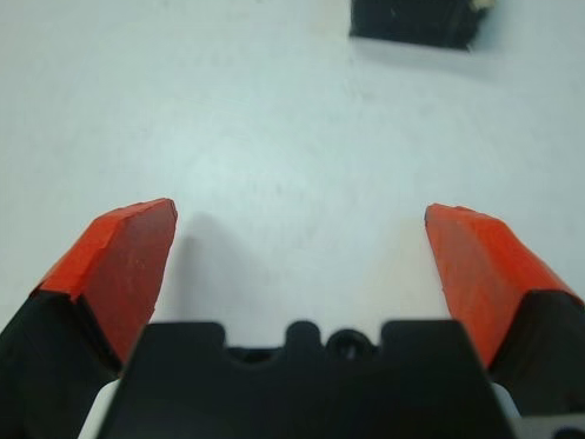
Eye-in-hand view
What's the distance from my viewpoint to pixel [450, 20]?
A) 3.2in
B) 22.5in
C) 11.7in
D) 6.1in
D
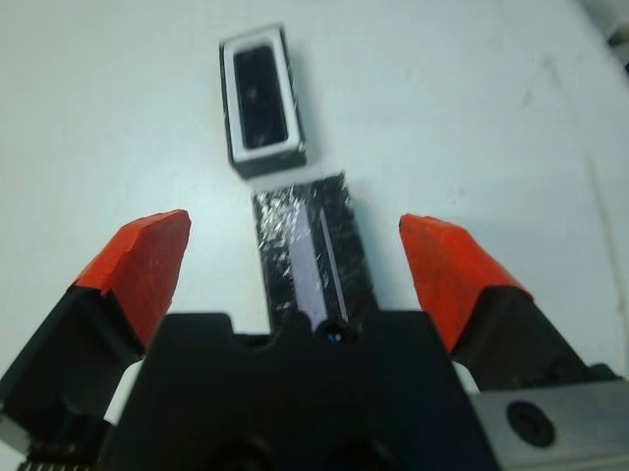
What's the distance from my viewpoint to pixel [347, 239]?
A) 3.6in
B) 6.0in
B
